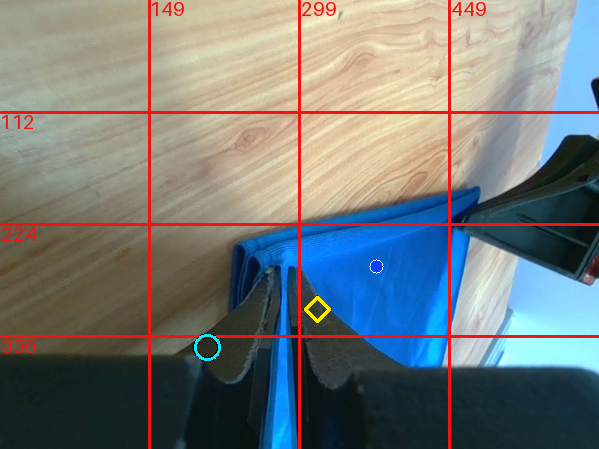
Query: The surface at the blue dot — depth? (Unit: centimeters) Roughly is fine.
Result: 23
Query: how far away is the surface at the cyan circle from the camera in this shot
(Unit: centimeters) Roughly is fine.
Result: 8
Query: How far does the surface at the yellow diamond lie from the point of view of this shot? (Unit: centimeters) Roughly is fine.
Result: 10
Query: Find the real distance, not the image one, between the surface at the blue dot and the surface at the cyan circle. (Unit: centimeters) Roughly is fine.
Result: 16
